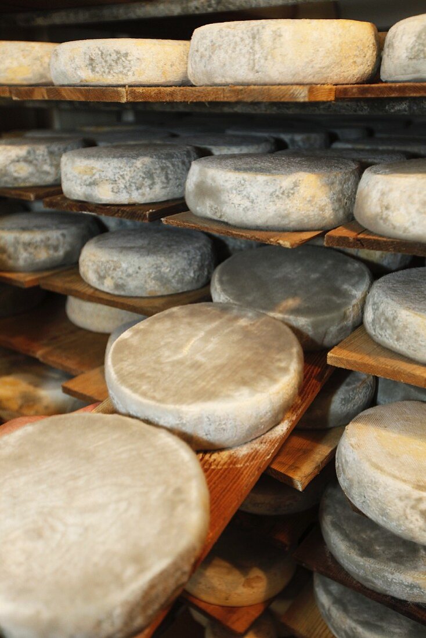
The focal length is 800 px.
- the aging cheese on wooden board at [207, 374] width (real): 213 millimetres
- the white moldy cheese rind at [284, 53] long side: 219 millimetres
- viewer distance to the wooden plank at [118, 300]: 1169 millimetres
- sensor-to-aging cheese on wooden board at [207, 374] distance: 867 millimetres
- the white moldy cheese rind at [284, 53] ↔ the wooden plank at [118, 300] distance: 437 millimetres
